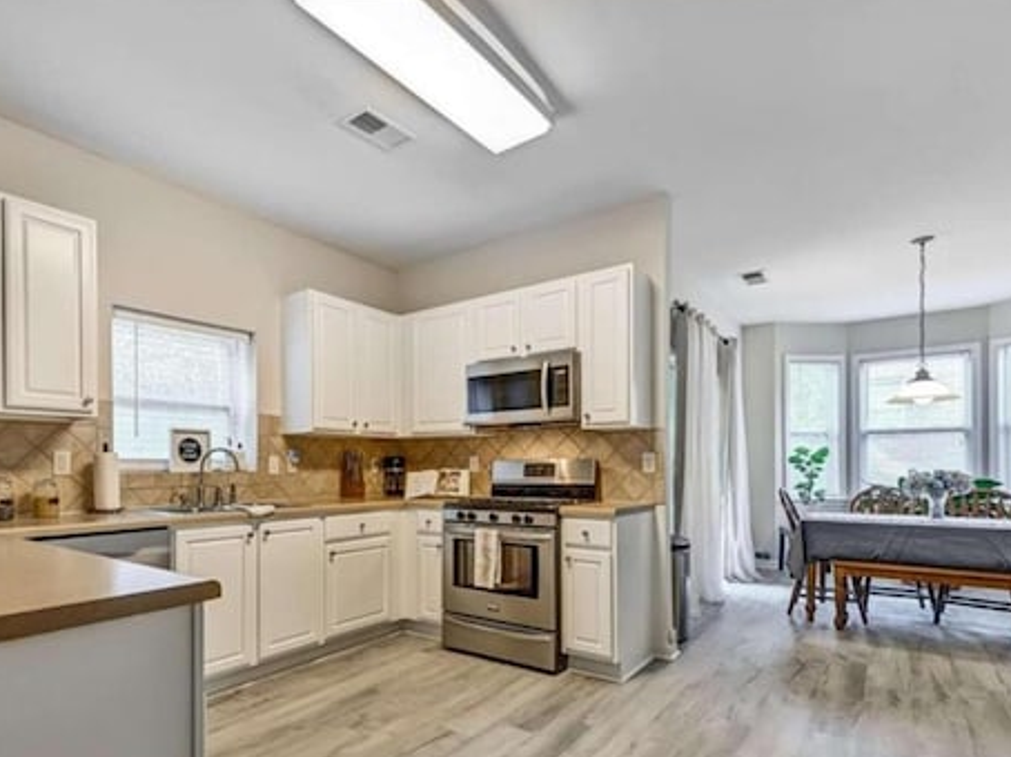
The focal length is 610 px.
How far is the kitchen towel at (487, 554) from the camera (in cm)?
363.7
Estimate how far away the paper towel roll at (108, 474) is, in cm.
305.9
